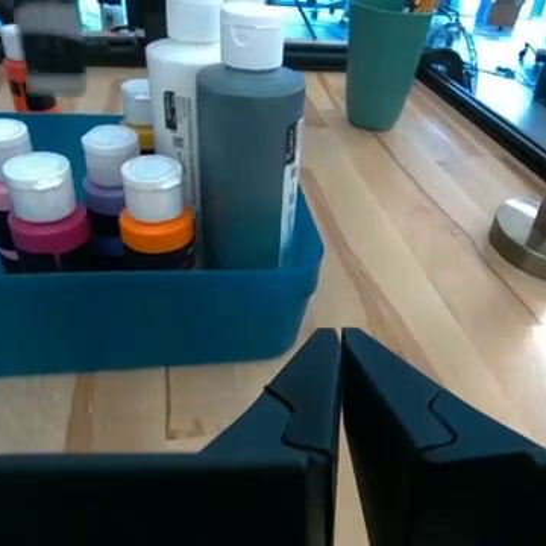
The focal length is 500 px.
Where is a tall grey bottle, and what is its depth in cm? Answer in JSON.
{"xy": [249, 90], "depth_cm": 20.4}
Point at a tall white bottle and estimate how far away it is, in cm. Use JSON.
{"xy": [185, 52], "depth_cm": 23.3}
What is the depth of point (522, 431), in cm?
24.7
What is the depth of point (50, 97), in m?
0.422
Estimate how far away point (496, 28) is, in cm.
469.1
